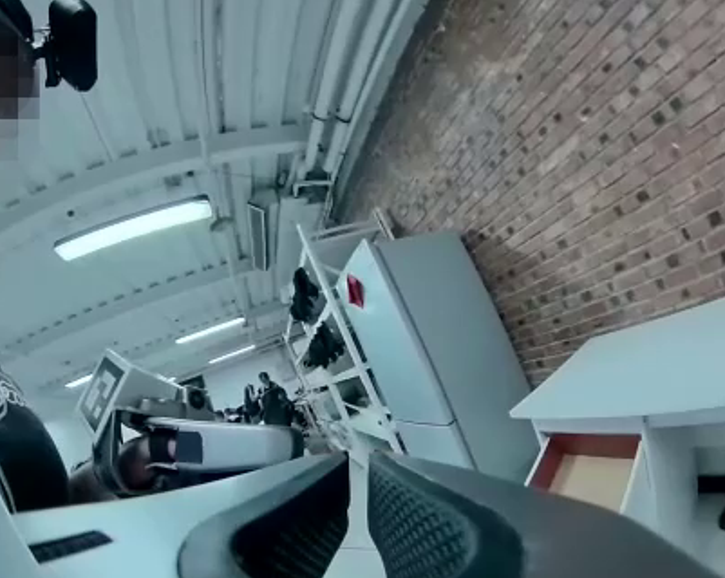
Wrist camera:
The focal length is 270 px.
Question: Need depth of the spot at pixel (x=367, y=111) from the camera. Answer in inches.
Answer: 70.6 inches

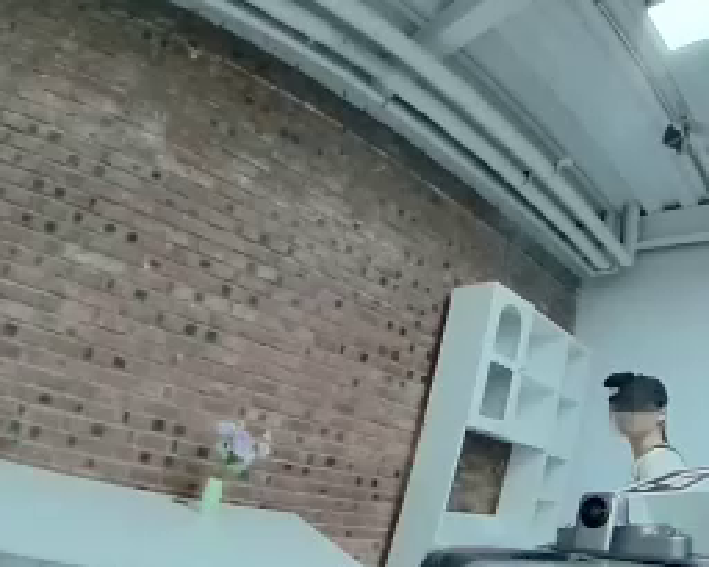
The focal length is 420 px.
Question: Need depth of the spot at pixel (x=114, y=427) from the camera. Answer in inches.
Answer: 49.5 inches

